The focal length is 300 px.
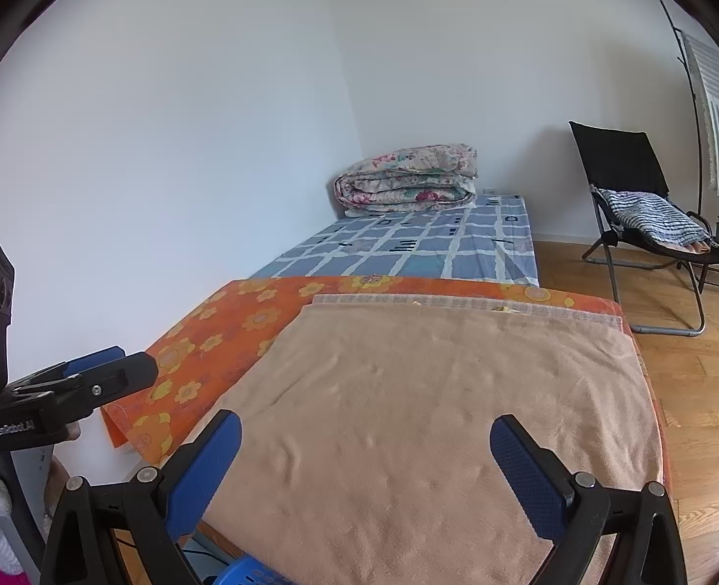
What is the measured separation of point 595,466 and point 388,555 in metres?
0.246

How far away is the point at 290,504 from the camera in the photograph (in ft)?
0.886

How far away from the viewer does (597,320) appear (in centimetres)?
41.6

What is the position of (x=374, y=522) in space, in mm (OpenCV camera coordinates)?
(15, 230, 238)

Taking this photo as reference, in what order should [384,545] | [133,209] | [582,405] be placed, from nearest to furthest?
[384,545], [582,405], [133,209]

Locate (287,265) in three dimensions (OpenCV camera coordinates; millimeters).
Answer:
(-270, -106, 1116)

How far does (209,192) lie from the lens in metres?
0.954

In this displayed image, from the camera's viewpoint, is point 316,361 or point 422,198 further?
point 422,198

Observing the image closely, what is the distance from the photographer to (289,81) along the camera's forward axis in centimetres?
124.9

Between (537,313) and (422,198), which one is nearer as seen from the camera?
(537,313)

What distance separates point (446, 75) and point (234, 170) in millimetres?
1376

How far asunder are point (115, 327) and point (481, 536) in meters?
0.966

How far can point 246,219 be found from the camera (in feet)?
3.682

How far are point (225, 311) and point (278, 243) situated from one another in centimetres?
53.8

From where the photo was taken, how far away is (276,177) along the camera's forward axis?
4.096ft

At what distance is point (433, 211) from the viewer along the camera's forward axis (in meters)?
1.417

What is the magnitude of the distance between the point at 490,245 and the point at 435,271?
0.252 m

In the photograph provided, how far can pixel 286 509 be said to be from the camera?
0.867 ft

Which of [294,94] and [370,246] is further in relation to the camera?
[294,94]

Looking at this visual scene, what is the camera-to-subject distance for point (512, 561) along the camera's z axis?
0.164 m

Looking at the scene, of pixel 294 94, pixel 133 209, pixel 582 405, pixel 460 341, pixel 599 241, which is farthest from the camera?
pixel 294 94

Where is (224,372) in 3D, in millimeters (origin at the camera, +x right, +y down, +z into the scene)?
(-272, 154, 545)

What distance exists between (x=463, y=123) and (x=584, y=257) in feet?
3.378
